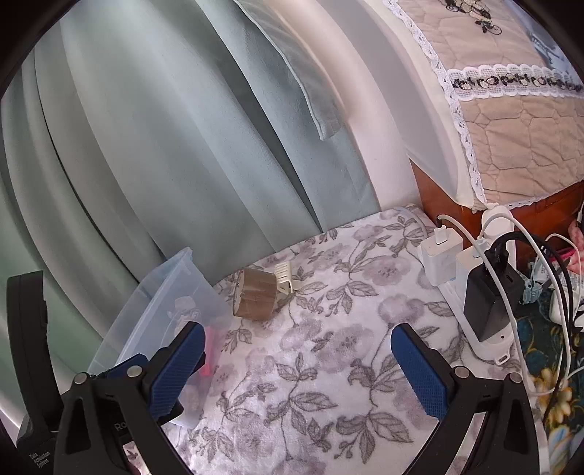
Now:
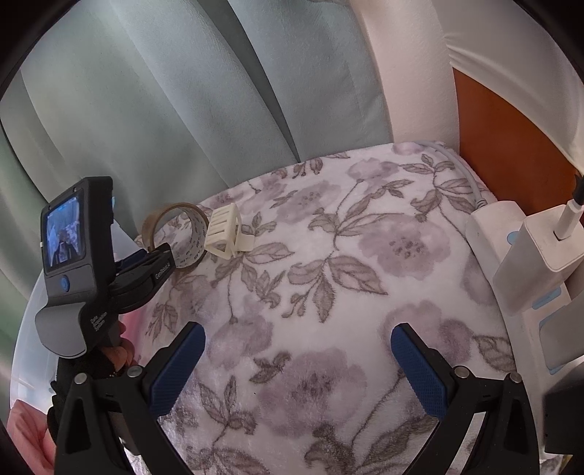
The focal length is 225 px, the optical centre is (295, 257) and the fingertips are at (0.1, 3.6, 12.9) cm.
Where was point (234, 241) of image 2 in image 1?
[291, 283]
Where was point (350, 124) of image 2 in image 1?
[352, 203]
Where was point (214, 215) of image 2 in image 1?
[277, 268]
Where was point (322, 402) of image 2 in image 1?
[353, 348]
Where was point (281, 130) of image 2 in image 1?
[310, 212]
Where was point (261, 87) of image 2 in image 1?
[296, 186]
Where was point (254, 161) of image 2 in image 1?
[293, 233]
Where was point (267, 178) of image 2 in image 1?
[302, 244]
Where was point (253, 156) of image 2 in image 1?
[292, 230]
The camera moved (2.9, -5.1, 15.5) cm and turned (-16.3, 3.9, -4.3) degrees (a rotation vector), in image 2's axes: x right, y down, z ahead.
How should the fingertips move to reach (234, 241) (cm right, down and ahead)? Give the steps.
In image 1: (291, 283)
Lens distortion: small
Without the rotation = (291, 283) rotated by (16.3, -3.9, 4.3) degrees = (276, 218)
Shift in x = 276 - 234 = 42 px
Pixels from centre = 276 - 295 = -19 px
Depth = (focal length * move right - pixels from centre * move ahead) / shift = (225 * 2.9 - (-19) * 15.5) / 42 = (652.5 - (-294.5)) / 42 = 947 / 42 = 22.5 cm
Right of the camera: about -6.3 cm
Down from the camera: about -1.6 cm
From the fingertips = (right, down, depth) - fingertips = (-6.3, -1.6, 22.5) - (0.1, 3.6, 12.9) = (-6.4, -5.2, 9.6) cm
Between the fingers? no
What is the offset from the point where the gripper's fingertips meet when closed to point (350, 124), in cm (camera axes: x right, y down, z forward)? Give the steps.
In image 1: (352, 203)
Lens distortion: too large to triangulate
Depth: about 23.7 cm
Right of the camera: about 6.8 cm
Down from the camera: about -16.5 cm
From the fingertips = (right, down, depth) - fingertips = (6.8, -16.5, 23.7) - (0.1, 3.6, 12.9) = (6.7, -20.1, 10.8) cm
Between the fingers? no
